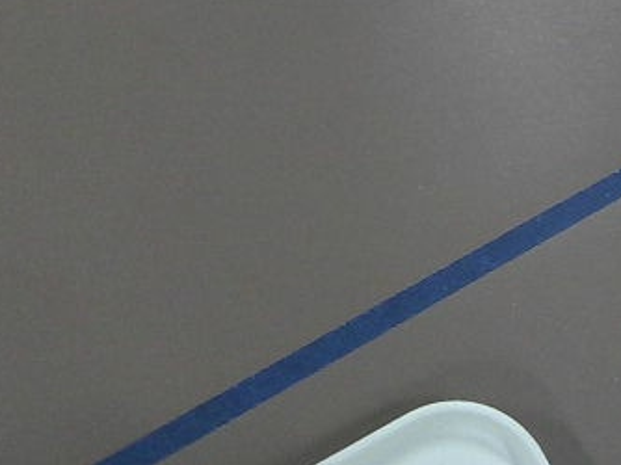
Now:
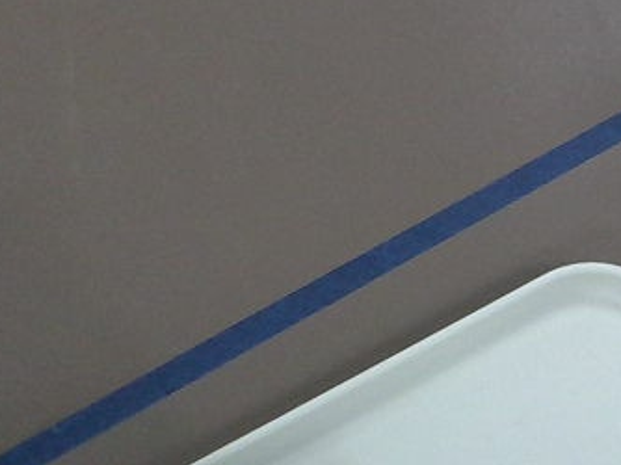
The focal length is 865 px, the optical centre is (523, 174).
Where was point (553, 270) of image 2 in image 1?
[414, 409]
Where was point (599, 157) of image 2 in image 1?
[472, 285]
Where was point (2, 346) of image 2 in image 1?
out of view
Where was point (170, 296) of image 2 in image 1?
[29, 434]
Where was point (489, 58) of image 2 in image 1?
[365, 184]
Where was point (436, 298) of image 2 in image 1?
[300, 434]
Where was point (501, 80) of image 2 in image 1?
[376, 207]
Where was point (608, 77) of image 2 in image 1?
[484, 202]
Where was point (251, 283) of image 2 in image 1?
[113, 420]
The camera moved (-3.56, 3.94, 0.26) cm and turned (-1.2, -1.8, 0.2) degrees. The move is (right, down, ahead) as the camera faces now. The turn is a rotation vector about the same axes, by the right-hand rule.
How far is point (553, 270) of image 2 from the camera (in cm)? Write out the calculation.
In image 1: (414, 409)
Lens distortion: small
Without the rotation = (414, 409) rotated by (1.2, 1.8, -0.2) degrees = (443, 389)
Parallax in y = 389 - 270 = 119 px
Pixels from centre = 389 - 174 = 215 px
Depth = (focal length * move down - pixels from centre * move ahead) / parallax = (865 * 3.94 - 215 * 0.26) / 119 = (3408.1 - 55.9) / 119 = 3352.2 / 119 = 28.2 cm
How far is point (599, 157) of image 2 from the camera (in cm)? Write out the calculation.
In image 1: (472, 285)
Lens distortion: small
Without the rotation = (472, 285) rotated by (1.2, 1.8, -0.2) degrees = (500, 267)
Parallax in y = 267 - 157 = 110 px
Pixels from centre = 267 - 174 = 93 px
Depth = (focal length * move down - pixels from centre * move ahead) / parallax = (865 * 3.94 - 93 * 0.26) / 110 = (3408.1 - 24.18) / 110 = 3383.92 / 110 = 30.8 cm
